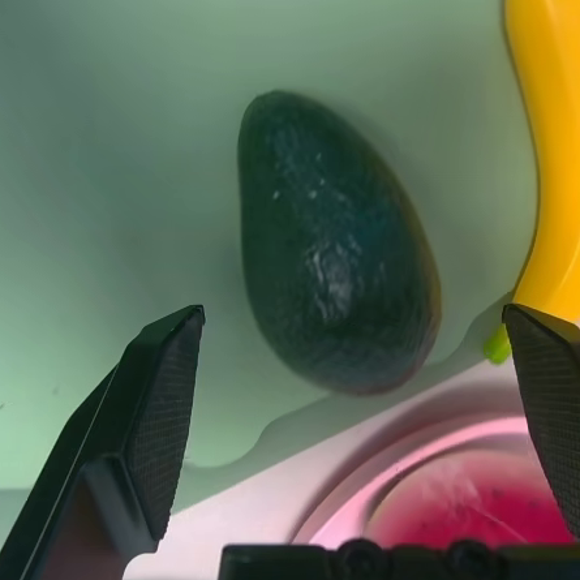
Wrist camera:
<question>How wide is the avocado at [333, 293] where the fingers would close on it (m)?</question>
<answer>roughly 0.056 metres</answer>
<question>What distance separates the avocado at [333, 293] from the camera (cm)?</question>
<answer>Maybe 14.3 centimetres.</answer>
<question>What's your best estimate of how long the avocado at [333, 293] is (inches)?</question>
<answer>Probably 3.8 inches.</answer>
